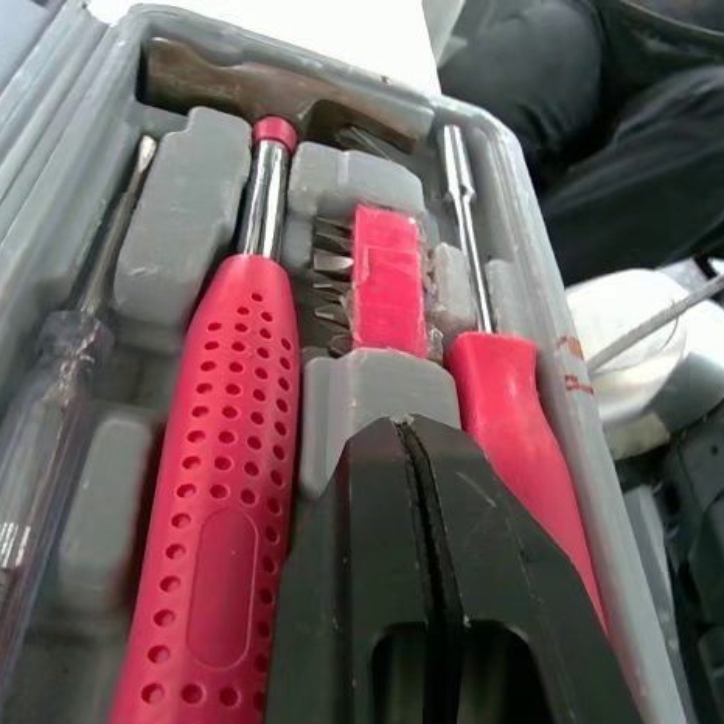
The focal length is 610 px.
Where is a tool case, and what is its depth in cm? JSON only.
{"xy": [22, 125], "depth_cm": 11.6}
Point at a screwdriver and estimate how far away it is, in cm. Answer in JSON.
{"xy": [191, 687], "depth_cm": 7.2}
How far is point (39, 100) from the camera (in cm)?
12.2
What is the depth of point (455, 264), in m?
0.14
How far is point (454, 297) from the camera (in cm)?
13.3
